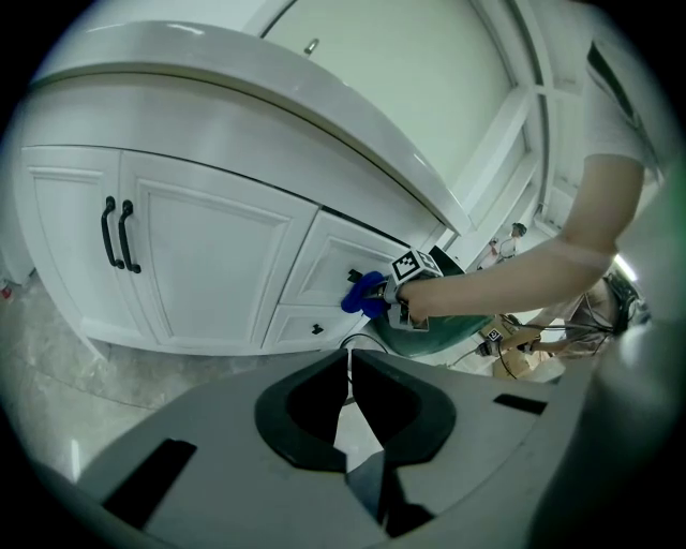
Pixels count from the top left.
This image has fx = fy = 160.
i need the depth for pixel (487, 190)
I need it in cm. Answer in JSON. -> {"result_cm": 119.7}
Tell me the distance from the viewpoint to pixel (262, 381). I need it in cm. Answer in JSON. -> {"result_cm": 6.3}
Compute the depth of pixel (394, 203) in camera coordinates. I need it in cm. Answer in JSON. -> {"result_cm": 26.3}
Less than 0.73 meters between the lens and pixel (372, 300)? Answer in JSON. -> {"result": true}
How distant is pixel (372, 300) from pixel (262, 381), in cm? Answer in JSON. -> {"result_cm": 34.8}
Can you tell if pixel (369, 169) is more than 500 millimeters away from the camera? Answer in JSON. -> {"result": false}
